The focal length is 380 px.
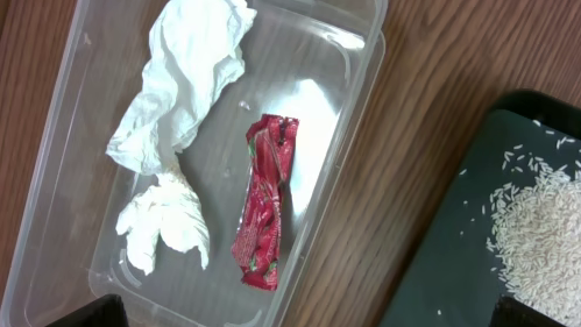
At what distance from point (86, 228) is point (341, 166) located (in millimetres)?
233

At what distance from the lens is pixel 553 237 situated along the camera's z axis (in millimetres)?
282

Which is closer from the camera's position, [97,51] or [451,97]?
[97,51]

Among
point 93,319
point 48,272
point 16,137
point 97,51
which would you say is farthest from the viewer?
point 16,137

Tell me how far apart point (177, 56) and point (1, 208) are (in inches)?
10.56

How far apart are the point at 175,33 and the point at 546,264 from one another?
0.34 meters

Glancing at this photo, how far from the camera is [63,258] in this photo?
308mm

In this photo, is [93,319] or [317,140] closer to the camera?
[93,319]

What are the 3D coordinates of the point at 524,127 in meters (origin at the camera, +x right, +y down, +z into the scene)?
(0.181, -0.028, 0.283)

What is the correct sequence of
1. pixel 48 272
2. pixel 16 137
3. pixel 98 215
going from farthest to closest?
1. pixel 16 137
2. pixel 98 215
3. pixel 48 272

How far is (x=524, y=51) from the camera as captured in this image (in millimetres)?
285

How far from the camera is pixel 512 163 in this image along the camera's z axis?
0.29m

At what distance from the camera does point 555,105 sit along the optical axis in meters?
0.27

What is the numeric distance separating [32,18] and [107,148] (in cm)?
18.8

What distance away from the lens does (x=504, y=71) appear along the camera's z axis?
28.9 centimetres

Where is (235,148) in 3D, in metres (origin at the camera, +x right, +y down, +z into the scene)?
(-0.048, -0.013, 0.336)

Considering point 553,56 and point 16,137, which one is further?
point 16,137

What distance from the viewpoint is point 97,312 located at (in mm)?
84

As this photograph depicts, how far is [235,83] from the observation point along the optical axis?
1.089ft

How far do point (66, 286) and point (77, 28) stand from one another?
0.21 metres

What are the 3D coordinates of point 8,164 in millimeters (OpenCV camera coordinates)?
(-287, 1, 394)

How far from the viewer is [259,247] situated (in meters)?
0.29

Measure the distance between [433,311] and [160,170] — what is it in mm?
253
